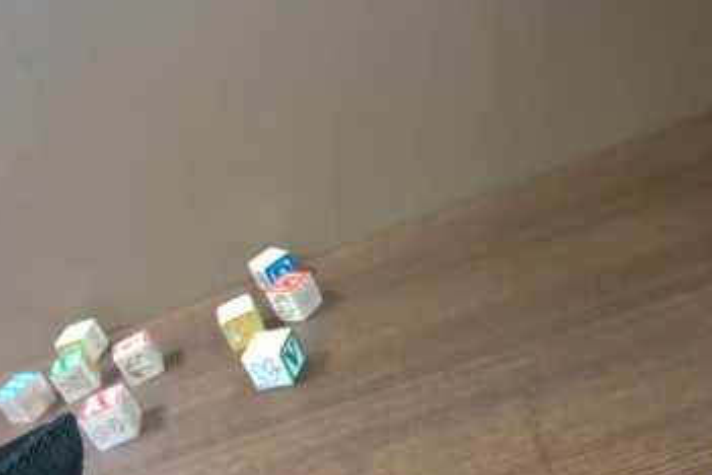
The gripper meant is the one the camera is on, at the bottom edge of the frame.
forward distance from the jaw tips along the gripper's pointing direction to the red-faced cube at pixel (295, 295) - 38.6 cm
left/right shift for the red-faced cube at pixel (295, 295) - 8.7 cm left
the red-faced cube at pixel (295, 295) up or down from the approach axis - down
